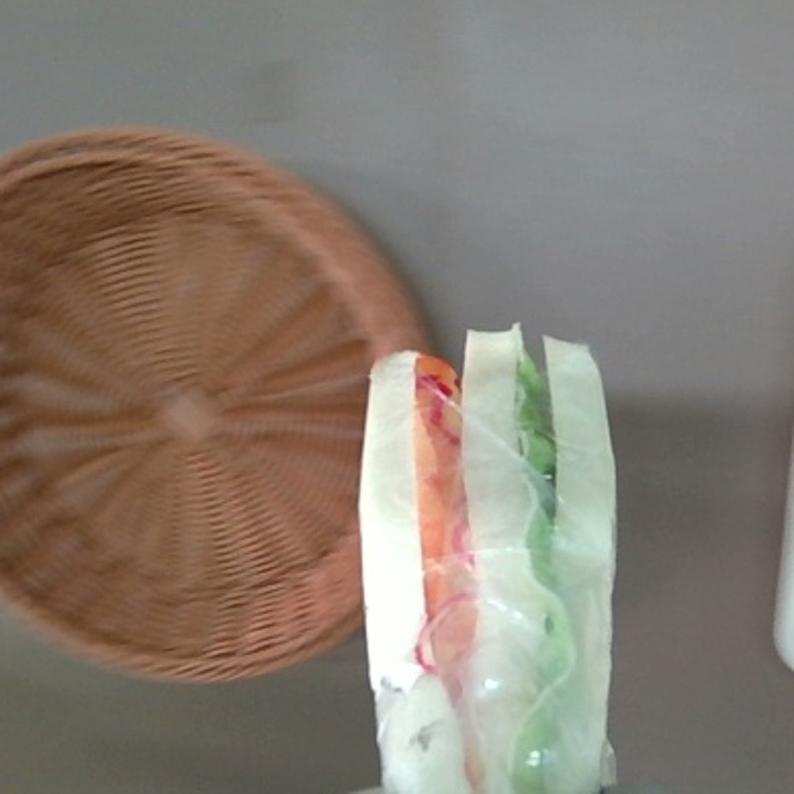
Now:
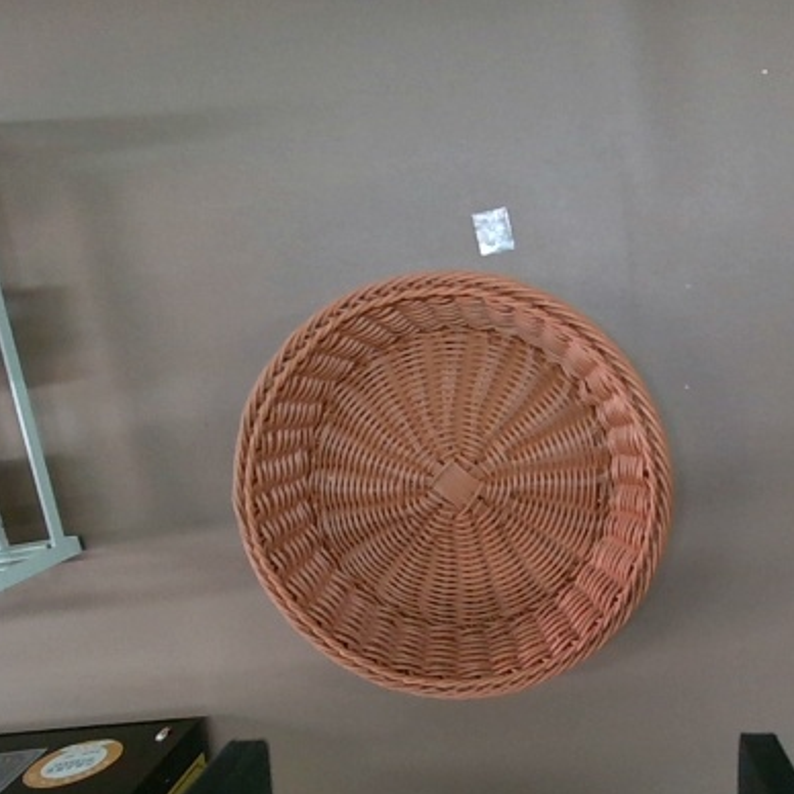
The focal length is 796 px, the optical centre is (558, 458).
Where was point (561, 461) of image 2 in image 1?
[325, 405]
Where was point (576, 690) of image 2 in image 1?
[333, 682]
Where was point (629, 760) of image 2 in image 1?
hidden
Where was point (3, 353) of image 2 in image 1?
out of view
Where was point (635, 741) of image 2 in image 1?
hidden
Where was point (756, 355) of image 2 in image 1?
[594, 304]
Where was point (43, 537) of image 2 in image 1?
out of view
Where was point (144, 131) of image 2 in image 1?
out of view
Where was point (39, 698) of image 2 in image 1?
out of view
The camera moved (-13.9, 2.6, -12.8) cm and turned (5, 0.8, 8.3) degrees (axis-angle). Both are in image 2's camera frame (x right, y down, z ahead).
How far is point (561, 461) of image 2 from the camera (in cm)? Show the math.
Same point in image 1: (325, 405)
Lens distortion: small
Corrected for the turn = (325, 405) rotated by (-5, -0.8, -8.3) degrees = (313, 509)
Disparity in x = 313 − 561 = -248 px
Pixels from centre = 313 − 558 = -245 px
Depth = (focal length × move right − pixels from centre × move ahead) / disparity = (796 × (-13.9) − (-245) × (-12.8)) / (-248) = (-11064.4 − 3136) / (-248) = -14200.4 / (-248) = 57.3 cm
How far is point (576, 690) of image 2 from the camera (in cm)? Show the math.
Same point in image 1: (333, 682)
Lens distortion: small
Corrected for the turn = (333, 682) rotated by (-5, -0.8, -8.3) degrees = (355, 792)
Disparity in x = 355 − 576 = -221 px
Pixels from centre = 355 − 558 = -203 px
Depth = (focal length × move right − pixels from centre × move ahead) / disparity = (796 × (-13.9) − (-203) × (-12.8)) / (-221) = (-11064.4 − 2598.4) / (-221) = -13662.8 / (-221) = 61.8 cm
